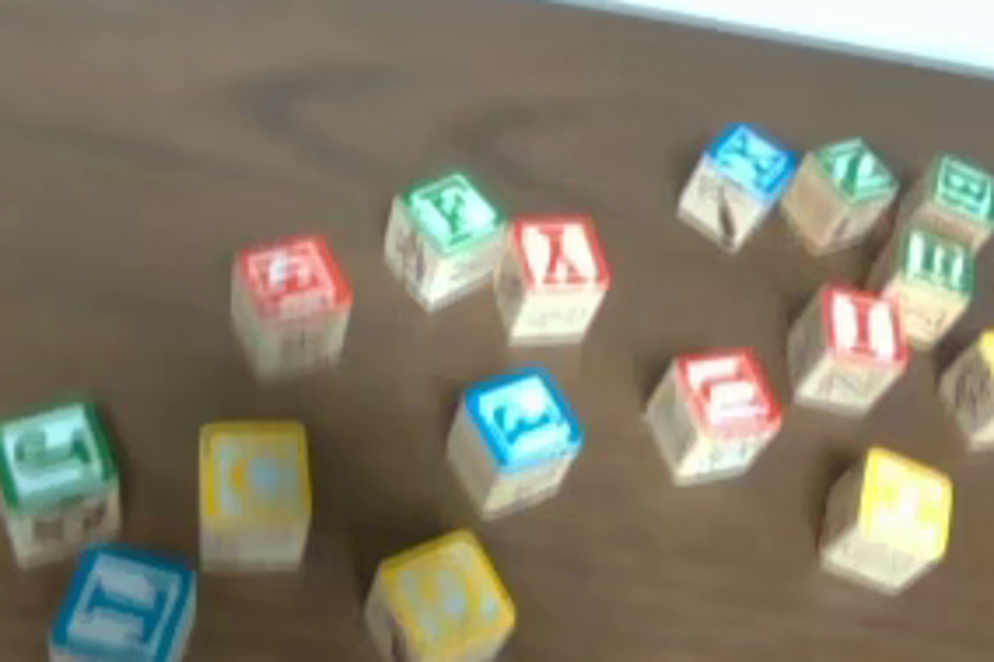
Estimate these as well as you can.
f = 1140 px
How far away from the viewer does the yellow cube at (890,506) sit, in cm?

36.2 cm

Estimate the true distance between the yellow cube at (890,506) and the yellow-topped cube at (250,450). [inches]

7.9 in

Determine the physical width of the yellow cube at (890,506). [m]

0.039 m

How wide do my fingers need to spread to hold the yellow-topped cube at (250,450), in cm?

3.0 cm

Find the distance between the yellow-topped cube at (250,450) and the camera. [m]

0.324 m

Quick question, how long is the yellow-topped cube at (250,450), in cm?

4.4 cm

